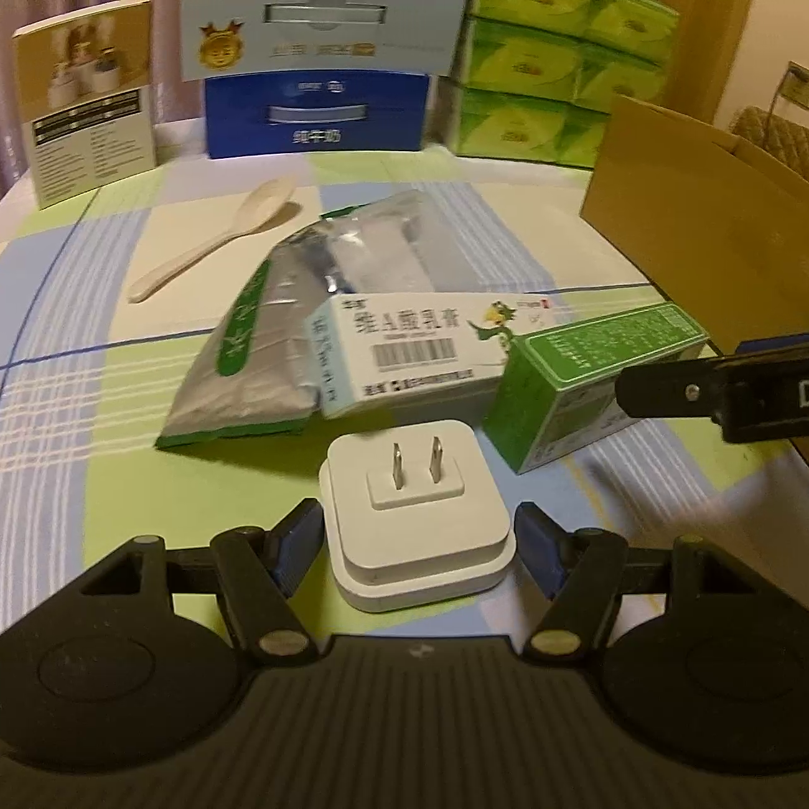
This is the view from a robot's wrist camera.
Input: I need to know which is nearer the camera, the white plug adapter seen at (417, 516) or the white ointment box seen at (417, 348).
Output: white plug adapter
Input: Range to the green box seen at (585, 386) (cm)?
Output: 16.6
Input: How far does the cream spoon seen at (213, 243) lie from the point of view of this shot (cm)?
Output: 27.7
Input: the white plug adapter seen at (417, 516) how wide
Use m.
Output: 0.056
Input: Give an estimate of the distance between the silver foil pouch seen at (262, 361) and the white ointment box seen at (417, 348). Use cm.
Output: 6.1
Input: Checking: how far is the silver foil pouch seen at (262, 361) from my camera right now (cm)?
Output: 17.5
